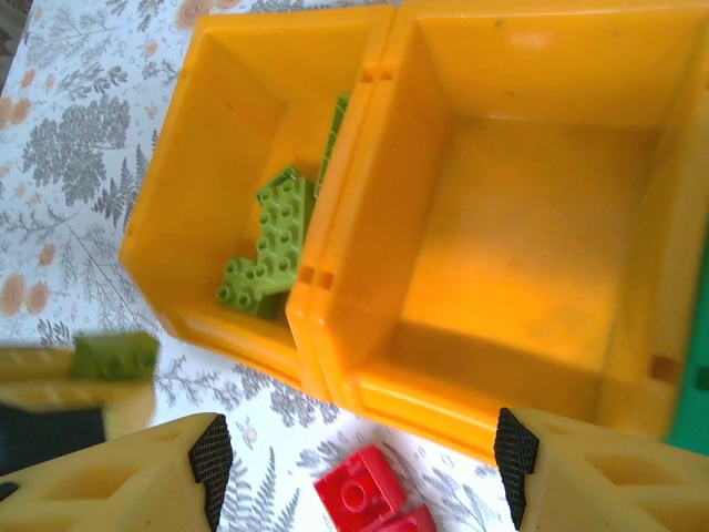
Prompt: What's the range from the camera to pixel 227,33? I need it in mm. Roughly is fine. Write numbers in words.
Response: Two hundred twenty-eight millimetres

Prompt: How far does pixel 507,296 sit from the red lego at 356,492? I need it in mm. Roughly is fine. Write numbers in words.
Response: One hundred twenty millimetres

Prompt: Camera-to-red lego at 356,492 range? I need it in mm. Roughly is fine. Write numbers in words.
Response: Two hundred seven millimetres

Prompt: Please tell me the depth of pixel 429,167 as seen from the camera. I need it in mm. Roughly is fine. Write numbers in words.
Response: Two hundred twenty-five millimetres

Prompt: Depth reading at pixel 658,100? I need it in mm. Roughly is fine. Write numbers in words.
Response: One hundred eighty-two millimetres

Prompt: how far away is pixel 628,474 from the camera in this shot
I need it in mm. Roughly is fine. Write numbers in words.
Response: Seventy-one millimetres

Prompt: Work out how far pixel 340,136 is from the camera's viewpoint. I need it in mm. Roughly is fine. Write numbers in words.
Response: One hundred eighty-two millimetres

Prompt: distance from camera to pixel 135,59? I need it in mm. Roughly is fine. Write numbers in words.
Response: Three hundred eighty-eight millimetres

